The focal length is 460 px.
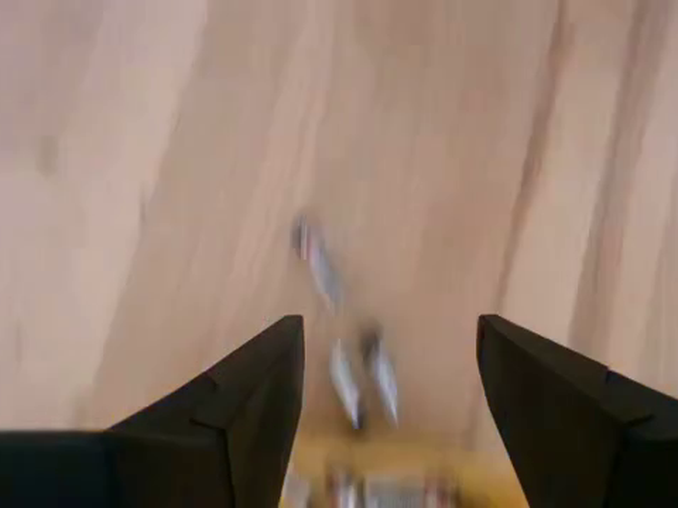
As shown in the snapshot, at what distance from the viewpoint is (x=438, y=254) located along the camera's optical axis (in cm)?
22.9

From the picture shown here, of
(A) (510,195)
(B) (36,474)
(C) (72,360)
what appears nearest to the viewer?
(B) (36,474)

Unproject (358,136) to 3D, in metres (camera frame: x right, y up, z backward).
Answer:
(0.010, 0.058, -0.227)

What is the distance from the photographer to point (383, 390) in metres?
0.221

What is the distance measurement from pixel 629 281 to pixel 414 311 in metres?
0.122

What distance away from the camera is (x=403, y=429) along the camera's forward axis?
22.1cm

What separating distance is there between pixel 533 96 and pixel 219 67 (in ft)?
0.530

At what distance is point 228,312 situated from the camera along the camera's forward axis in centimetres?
21.4

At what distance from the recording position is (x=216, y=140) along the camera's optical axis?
21.8cm

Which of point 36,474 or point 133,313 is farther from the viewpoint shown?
point 133,313

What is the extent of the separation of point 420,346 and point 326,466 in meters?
0.072

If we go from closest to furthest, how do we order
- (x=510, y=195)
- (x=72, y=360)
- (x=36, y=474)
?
(x=36, y=474) < (x=72, y=360) < (x=510, y=195)

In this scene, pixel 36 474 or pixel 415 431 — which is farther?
pixel 415 431

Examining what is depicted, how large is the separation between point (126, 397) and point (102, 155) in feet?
0.361

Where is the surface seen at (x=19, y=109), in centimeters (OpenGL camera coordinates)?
(-14.3, 6.5, -20.9)

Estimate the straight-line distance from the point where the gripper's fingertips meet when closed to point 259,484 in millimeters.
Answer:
47

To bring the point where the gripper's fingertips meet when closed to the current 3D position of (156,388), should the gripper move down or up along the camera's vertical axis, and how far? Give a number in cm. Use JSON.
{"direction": "down", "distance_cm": 4.1}

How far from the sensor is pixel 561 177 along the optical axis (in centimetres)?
23.9

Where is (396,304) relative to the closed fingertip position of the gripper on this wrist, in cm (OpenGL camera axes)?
(1.4, -0.4, -11.5)

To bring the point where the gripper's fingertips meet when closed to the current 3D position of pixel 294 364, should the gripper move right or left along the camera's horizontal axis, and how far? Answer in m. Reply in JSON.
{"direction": "left", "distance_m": 0.023}

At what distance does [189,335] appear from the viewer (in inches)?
8.34

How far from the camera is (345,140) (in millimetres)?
226

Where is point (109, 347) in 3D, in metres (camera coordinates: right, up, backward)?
(-0.103, -0.042, -0.207)

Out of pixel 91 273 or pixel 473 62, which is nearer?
pixel 91 273

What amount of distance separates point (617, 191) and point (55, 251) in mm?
283

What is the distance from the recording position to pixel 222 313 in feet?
0.702

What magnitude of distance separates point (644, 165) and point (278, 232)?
0.203 m
